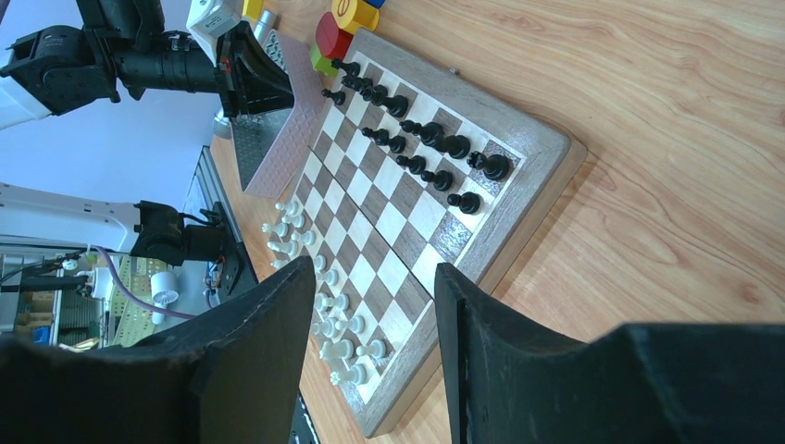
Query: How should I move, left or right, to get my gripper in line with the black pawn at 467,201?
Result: right
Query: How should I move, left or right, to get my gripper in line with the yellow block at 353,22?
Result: left
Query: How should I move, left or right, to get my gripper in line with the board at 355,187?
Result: left
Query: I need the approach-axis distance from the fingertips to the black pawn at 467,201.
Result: 10.5 centimetres
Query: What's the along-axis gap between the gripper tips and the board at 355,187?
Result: 19.1 centimetres
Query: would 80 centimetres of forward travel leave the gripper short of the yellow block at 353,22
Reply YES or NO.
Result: NO
